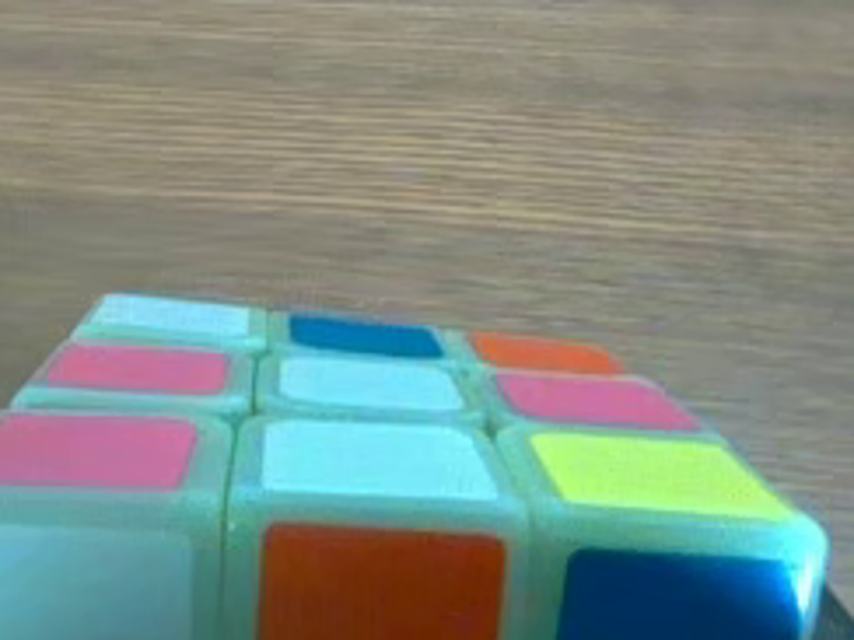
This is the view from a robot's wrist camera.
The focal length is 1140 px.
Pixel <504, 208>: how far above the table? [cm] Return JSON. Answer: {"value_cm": 0.0}
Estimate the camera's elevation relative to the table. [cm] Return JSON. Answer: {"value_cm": 30.7}
